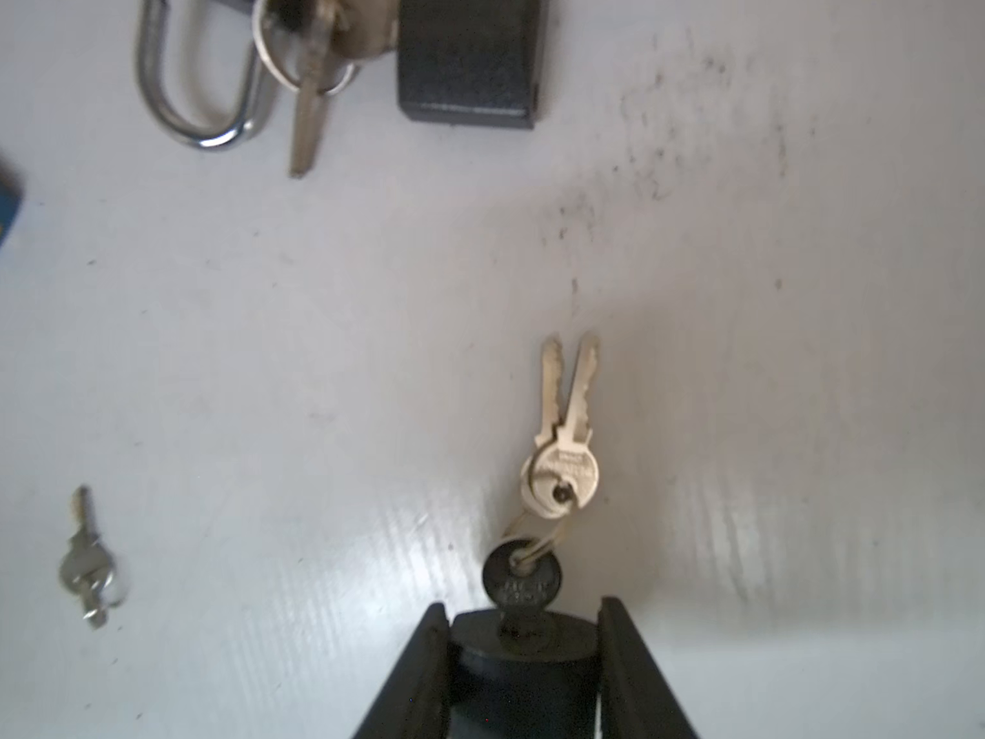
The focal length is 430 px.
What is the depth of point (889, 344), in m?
0.093
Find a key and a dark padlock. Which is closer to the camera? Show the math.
Key: pixel (86, 574), depth ≈ 12.7 cm
Dark padlock: pixel (468, 44), depth ≈ 8.6 cm
Depths: 8.6 < 12.7
Closer: dark padlock
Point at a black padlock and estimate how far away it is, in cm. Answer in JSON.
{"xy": [525, 654], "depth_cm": 8.0}
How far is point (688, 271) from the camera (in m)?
0.096
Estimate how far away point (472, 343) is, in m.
0.104
